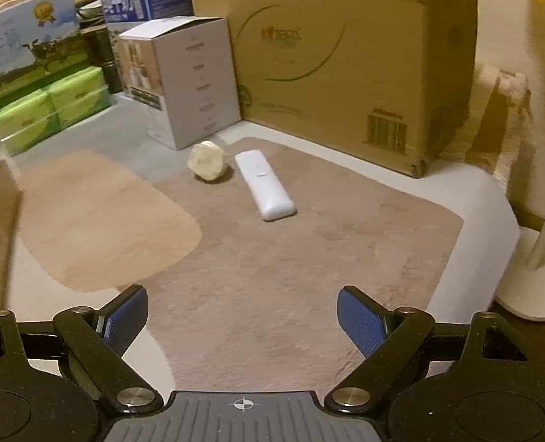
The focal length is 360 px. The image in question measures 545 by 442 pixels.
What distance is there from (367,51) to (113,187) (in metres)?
0.382

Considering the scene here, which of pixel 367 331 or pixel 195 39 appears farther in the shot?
pixel 195 39

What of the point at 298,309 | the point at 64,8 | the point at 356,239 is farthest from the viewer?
the point at 64,8

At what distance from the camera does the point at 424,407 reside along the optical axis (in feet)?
0.177

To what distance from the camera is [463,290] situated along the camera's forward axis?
0.319 meters

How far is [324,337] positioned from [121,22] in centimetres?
67.7

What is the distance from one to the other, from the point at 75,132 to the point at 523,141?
0.841 metres

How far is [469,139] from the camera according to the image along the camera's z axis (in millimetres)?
498

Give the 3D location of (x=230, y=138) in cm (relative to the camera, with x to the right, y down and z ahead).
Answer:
(-6.5, -12.8, 55.8)

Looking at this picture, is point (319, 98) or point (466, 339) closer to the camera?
point (466, 339)

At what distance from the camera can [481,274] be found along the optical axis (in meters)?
0.345

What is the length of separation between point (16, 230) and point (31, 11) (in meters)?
0.483

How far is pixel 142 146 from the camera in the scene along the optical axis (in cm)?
56.9

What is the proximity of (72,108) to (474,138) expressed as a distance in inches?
29.99

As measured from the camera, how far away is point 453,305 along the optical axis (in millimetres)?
306

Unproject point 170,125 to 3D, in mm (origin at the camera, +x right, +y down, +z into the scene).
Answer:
(-150, -141, 516)

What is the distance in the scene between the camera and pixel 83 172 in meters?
0.526

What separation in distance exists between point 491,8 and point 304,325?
0.901m

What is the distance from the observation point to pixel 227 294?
0.330m

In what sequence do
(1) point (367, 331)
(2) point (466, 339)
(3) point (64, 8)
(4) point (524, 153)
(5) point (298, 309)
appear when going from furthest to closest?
(3) point (64, 8) → (4) point (524, 153) → (5) point (298, 309) → (1) point (367, 331) → (2) point (466, 339)

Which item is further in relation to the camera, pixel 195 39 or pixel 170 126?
pixel 170 126

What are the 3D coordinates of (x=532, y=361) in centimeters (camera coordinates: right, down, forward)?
(5.8, 3.2, 6.2)

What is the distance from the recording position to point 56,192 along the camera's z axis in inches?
19.17
